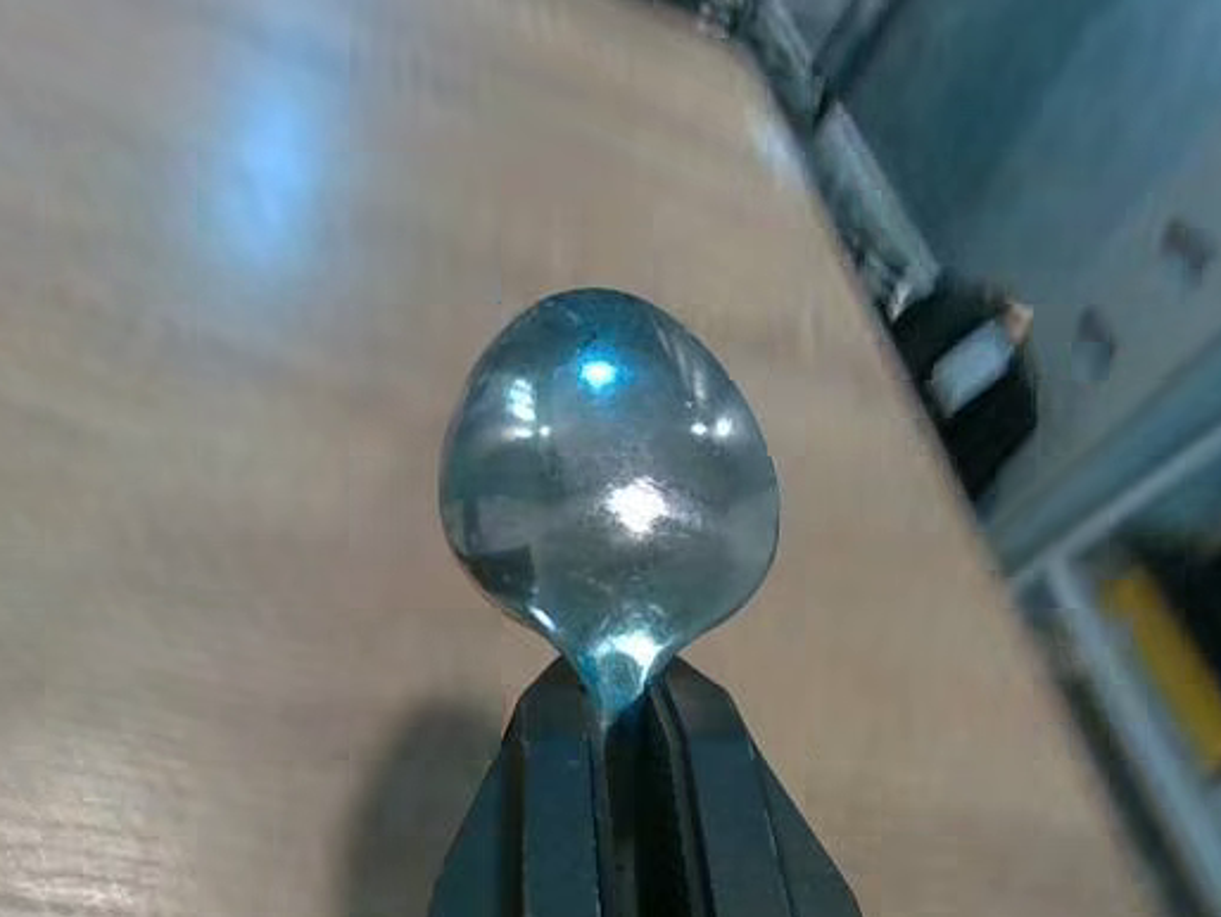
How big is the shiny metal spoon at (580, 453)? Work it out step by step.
Real size ≈ 4.3 cm
Endpoints: (487, 347), (724, 617)
Size in the image = √((724 − 487)² + (617 − 347)²) = 359 px
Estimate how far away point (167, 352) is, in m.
0.156
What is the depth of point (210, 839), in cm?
11.2
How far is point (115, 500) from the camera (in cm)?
13.5
